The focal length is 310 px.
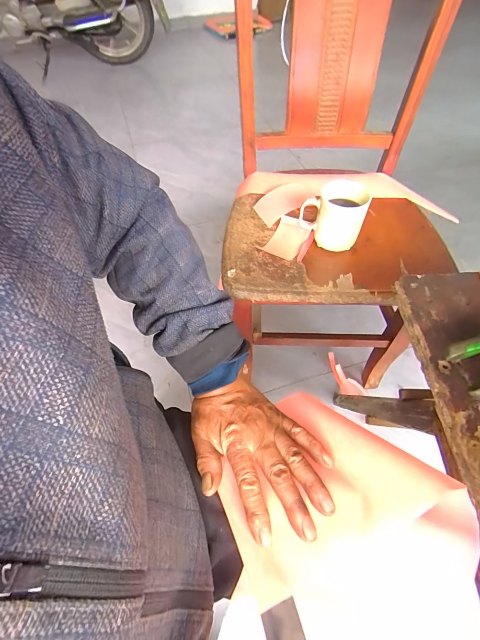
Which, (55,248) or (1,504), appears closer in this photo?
(1,504)

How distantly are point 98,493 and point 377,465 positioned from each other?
10.17 inches

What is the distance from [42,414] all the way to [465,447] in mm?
282

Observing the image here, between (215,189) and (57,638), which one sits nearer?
(57,638)

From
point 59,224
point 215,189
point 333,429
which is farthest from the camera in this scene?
point 215,189

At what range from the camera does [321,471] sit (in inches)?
12.66

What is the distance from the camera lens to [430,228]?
0.629 m

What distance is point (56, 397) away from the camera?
14.3 cm

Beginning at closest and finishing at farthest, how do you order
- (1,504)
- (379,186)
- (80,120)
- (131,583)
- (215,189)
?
(1,504), (131,583), (80,120), (379,186), (215,189)

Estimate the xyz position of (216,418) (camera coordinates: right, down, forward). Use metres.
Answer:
(-0.025, 0.106, 0.337)

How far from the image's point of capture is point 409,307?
31.3 cm

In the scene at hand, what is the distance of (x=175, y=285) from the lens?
33.6 centimetres

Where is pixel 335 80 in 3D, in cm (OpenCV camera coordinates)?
(20.1, -50.4, 65.8)

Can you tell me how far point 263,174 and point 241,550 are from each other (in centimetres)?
73.9

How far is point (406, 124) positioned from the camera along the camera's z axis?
25.54 inches

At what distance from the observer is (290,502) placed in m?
0.291

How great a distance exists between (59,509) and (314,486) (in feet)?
0.751

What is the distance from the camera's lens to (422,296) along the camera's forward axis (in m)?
0.323

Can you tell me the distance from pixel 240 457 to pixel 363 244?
469mm

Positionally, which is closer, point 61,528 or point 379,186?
point 61,528

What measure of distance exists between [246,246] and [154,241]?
316 millimetres

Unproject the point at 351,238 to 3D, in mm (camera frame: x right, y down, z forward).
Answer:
(203, -149, 571)

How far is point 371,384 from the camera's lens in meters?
0.873
